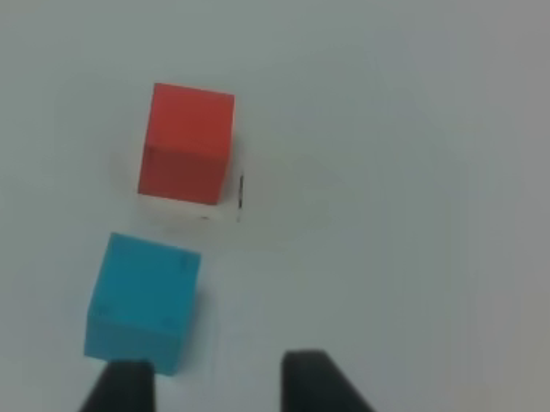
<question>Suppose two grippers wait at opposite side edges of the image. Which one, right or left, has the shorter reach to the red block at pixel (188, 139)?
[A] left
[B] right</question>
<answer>[A]</answer>
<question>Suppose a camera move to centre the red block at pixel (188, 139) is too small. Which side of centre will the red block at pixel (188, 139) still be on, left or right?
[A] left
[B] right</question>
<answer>[A]</answer>
